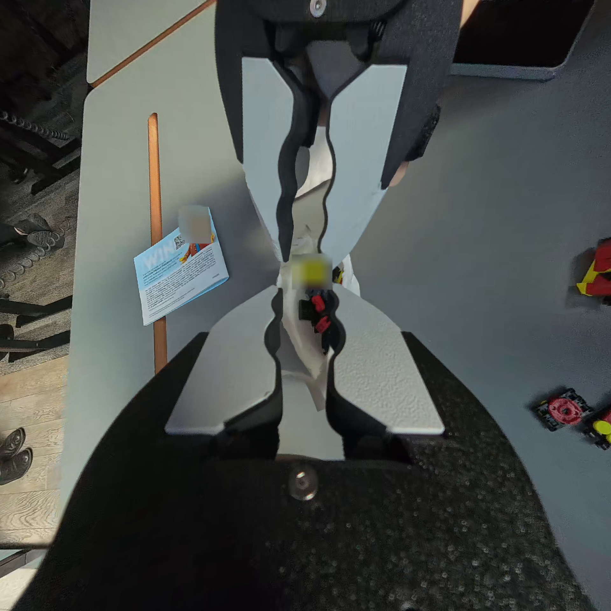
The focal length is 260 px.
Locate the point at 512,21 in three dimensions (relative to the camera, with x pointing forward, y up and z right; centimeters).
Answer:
(23.1, 25.6, 18.7)

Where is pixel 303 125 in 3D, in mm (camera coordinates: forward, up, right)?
(120, 84, -1)

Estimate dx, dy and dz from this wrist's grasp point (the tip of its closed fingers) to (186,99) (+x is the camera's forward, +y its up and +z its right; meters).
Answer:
(0.243, 0.302, -0.180)

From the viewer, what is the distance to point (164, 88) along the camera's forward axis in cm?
41.2

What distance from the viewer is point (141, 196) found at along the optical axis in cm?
37.8

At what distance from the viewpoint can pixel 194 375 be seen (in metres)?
0.077

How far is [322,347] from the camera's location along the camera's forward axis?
156 mm

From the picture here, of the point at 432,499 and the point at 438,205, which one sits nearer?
the point at 432,499

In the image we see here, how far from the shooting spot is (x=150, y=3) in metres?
0.474

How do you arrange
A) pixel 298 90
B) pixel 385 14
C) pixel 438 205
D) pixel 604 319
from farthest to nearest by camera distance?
pixel 438 205
pixel 604 319
pixel 298 90
pixel 385 14

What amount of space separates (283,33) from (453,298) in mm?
200

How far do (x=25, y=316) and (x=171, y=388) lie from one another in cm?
236.6

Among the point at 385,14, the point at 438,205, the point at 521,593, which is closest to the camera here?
the point at 521,593

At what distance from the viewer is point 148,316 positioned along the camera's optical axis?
322mm

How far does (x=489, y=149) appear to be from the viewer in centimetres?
22.6

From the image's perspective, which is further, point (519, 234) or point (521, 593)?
point (519, 234)

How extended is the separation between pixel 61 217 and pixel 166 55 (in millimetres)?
1971

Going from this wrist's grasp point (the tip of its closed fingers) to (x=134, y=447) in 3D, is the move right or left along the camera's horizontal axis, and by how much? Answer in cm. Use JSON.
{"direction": "left", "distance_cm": 3.9}

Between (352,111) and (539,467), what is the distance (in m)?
0.246

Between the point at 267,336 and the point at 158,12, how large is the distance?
0.694 m

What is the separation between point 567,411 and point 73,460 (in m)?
0.502

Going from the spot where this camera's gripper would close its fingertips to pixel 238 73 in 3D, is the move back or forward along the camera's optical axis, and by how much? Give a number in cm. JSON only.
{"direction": "back", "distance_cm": 3.3}

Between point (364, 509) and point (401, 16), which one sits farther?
point (401, 16)

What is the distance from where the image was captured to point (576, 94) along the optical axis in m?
0.211

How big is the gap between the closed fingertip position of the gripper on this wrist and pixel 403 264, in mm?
128

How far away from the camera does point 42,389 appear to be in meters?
1.456

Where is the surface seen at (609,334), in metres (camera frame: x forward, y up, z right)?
(0.176, -0.020, 0.209)
